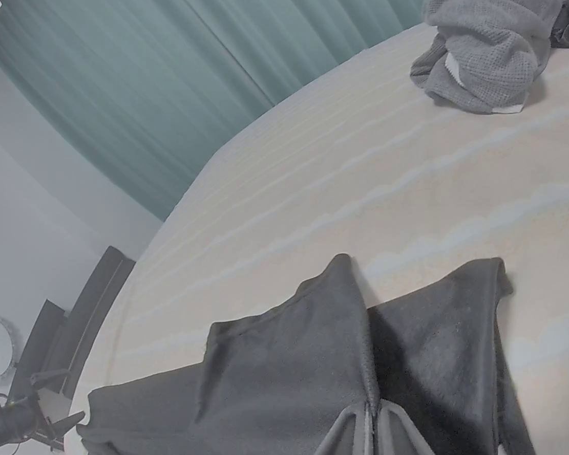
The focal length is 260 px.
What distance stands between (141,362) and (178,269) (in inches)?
6.58

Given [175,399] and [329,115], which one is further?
[329,115]

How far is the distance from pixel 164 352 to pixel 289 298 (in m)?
0.226

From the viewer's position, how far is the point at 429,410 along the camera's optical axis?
75mm

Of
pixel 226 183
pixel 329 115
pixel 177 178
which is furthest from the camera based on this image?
pixel 177 178

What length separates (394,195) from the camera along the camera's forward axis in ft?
0.639

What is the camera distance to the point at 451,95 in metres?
0.208

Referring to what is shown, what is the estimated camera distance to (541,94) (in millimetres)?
154

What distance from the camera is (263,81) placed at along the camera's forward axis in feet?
4.699

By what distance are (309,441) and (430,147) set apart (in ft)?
0.766

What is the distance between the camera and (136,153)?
2.039 meters

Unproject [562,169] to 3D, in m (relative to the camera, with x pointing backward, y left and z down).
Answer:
(-0.103, -0.161, -0.044)

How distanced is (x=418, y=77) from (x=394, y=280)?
1.062ft

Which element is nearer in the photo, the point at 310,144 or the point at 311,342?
the point at 311,342

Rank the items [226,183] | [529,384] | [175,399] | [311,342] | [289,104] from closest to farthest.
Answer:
[529,384]
[311,342]
[175,399]
[226,183]
[289,104]

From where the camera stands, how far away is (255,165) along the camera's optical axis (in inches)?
22.53

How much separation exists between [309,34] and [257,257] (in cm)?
136.0

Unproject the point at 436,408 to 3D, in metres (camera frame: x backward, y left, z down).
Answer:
(-0.074, -0.054, 0.068)

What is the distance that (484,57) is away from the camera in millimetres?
161

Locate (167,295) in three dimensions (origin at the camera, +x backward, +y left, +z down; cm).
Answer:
(-43.8, 20.0, 10.5)

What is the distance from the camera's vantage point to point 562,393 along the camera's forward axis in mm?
49

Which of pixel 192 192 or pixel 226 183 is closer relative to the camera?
pixel 226 183

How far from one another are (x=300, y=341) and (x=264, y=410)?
4.6cm
